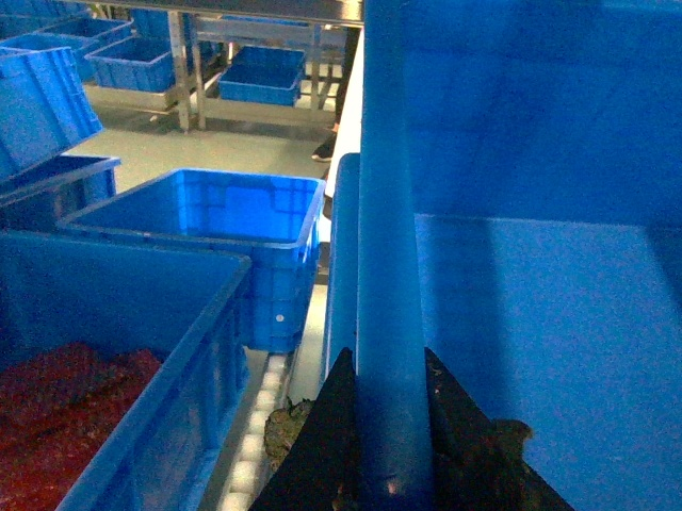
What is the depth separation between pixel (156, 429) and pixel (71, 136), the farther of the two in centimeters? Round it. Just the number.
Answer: 51
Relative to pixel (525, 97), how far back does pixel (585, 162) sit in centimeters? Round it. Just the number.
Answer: 4
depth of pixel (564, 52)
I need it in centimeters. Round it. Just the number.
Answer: 20
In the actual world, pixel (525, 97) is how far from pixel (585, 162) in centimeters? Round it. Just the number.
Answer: 7
